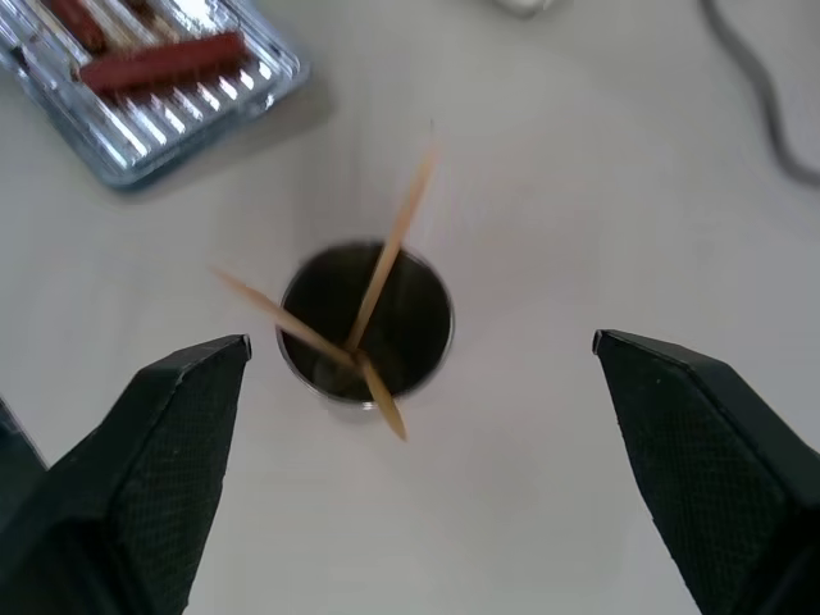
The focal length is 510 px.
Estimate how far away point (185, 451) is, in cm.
7.1
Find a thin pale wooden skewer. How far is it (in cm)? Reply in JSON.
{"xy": [365, 310], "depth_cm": 20.5}
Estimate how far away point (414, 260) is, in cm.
19.8
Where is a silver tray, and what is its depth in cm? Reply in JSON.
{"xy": [130, 140], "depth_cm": 30.9}
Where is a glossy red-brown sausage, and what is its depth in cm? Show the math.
Location: (183, 63)
Edge pixels: (81, 81), (244, 51)
Apparent span = √((244 − 81)² + (81 − 51)²) = 166 px
Actual span ≈ 10.1 cm
Distance = focal length × actual span / apparent span = 510 × 10.1 / 166 = 31.0 cm
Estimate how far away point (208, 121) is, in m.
0.320
